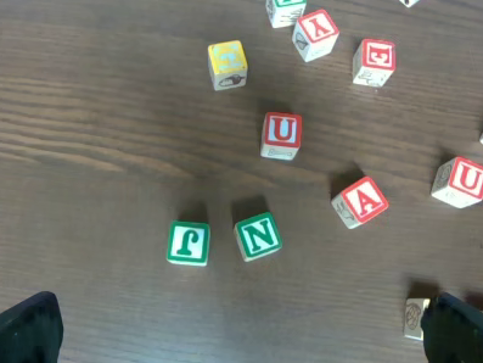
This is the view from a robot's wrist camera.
the red-faced cube at x=359, y=204 lateral displacement ... Right by 9.7 centimetres.
gap fingertips the green-lettered cube at x=189, y=236 ... 21.0 centimetres.
gripper advance to level with the red-faced cube at x=359, y=204 ... 20.3 centimetres.
